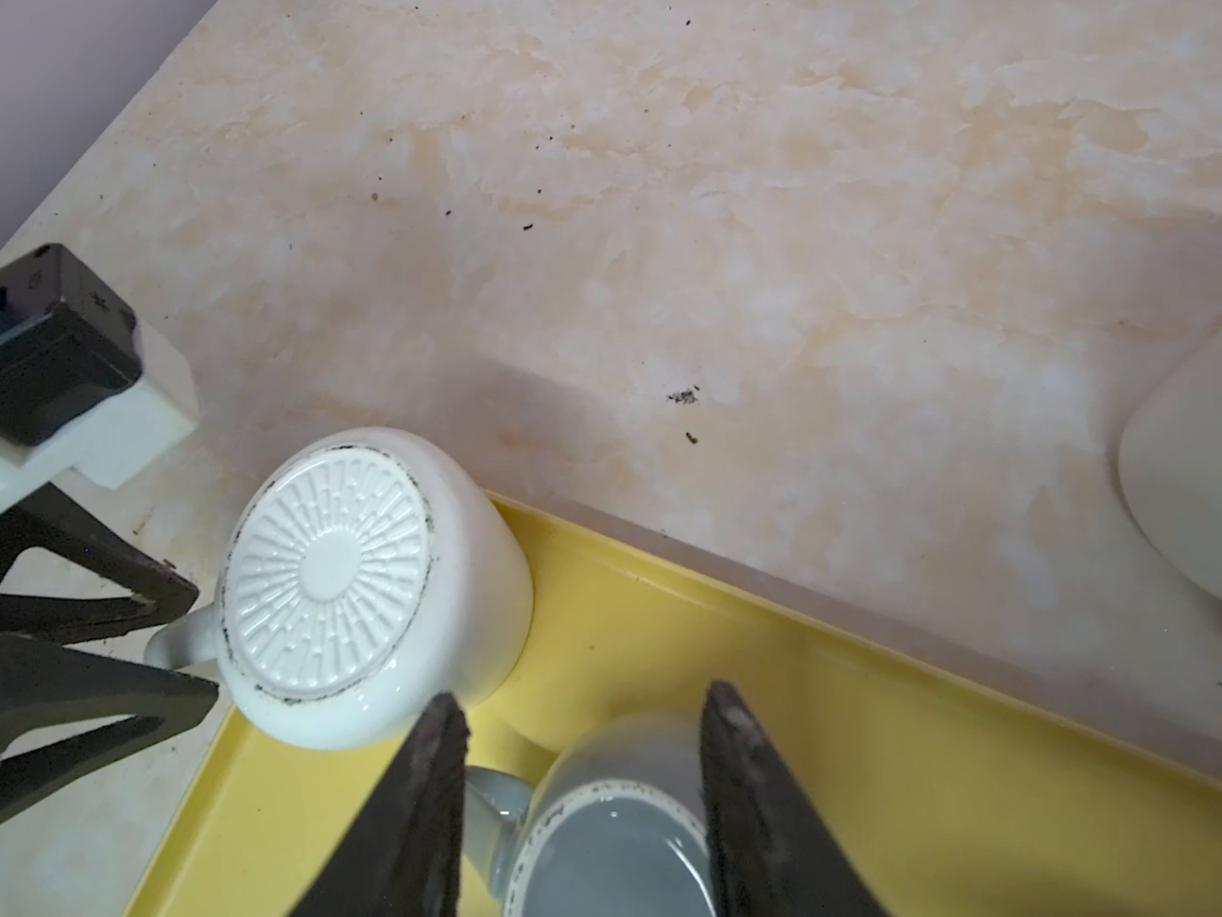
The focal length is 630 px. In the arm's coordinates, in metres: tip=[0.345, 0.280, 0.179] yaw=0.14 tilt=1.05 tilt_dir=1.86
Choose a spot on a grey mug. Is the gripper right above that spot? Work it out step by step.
Grey mug: pixel (609, 860)
Spot straight below the gripper: (654, 753)
Error right in the image ~ -0.011 m
Error up in the image ~ -0.019 m
Image right, in the arm's axes = (cos(yaw), sin(yaw)) = (cos(0.14), sin(0.14)) = (0.990, 0.140)
Image up, in the arm's axes = (-sin(yaw), cos(yaw)) = (-0.140, 0.990)
Move = error right * image right + error up * image up = -0.011 * (0.990, 0.140) + (-0.019) * (-0.140, 0.990) = (-0.008, -0.020) m
Goal = tip + move = (0.345, 0.280) + (-0.008, -0.020) = (0.337, 0.260) m
Length of the move = sqrt((-0.008)**2 + (-0.020)**2) = 0.022 m
Lined up (within 0.02 m)? 0.022 >= 0.02, so no
